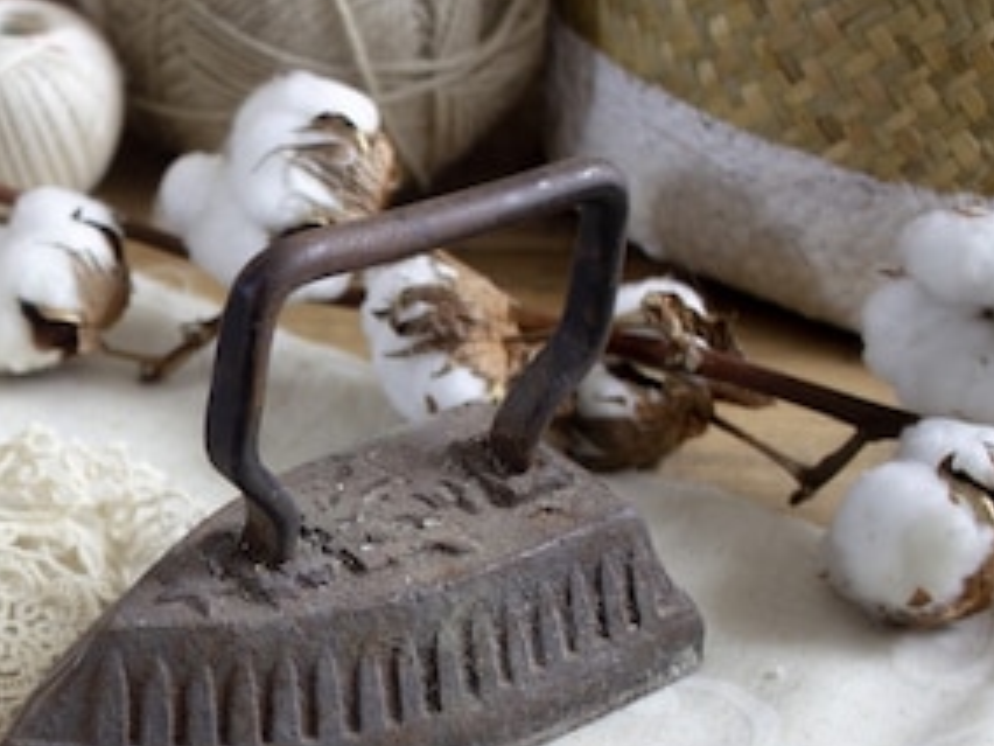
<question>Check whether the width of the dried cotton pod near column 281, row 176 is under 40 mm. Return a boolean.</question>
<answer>False</answer>
